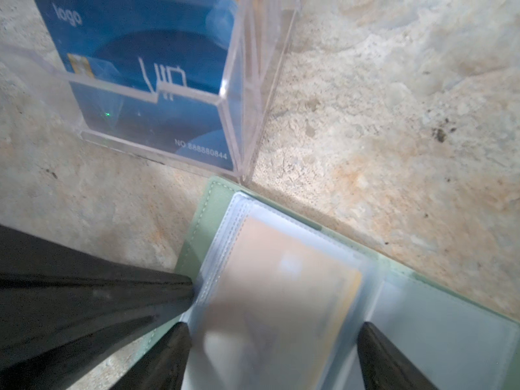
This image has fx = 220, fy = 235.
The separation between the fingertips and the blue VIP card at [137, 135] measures 0.108 meters.
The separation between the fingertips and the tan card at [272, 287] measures 0.020 meters.
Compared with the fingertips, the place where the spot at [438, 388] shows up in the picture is lower.
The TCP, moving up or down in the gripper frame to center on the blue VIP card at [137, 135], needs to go 0.070 meters up.
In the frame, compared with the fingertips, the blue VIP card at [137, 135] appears higher.
